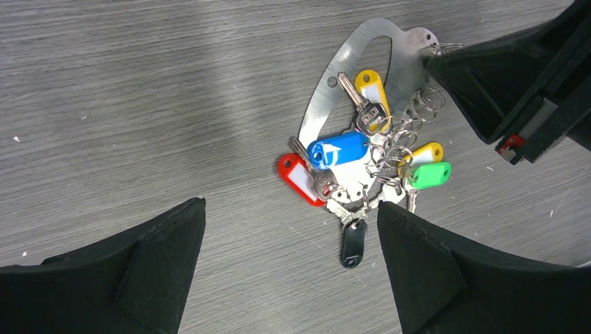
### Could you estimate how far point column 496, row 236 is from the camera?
approx. 32.5 centimeters

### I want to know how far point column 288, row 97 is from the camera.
approx. 21.5 centimeters

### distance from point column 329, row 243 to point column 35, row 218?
approx. 20.6 centimeters

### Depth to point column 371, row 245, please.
approx. 27.3 centimeters

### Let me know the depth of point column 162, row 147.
approx. 19.7 centimeters

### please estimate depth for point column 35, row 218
approx. 18.4 centimeters

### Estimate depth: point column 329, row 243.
approx. 25.8 centimeters

